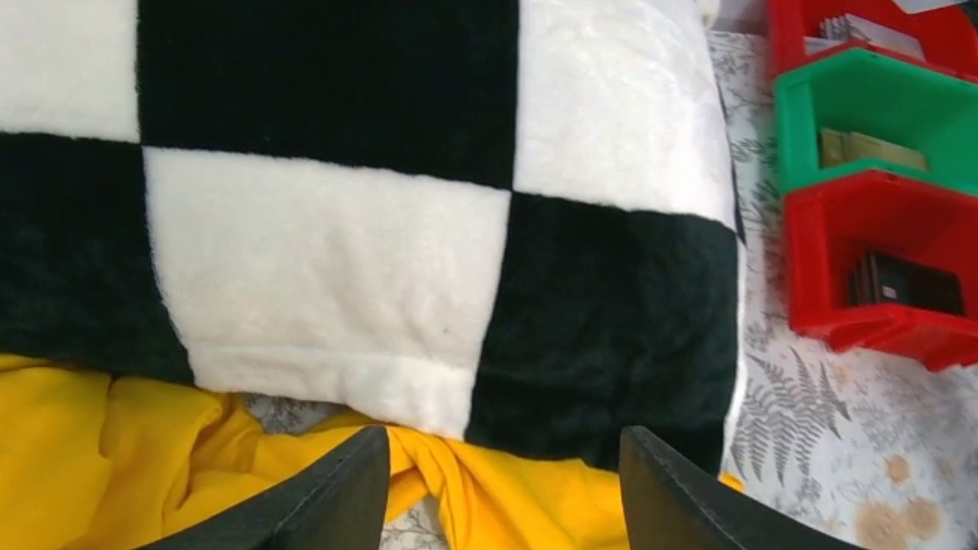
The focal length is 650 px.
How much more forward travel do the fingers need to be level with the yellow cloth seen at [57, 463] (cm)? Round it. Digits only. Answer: 6
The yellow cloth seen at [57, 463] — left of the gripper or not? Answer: yes
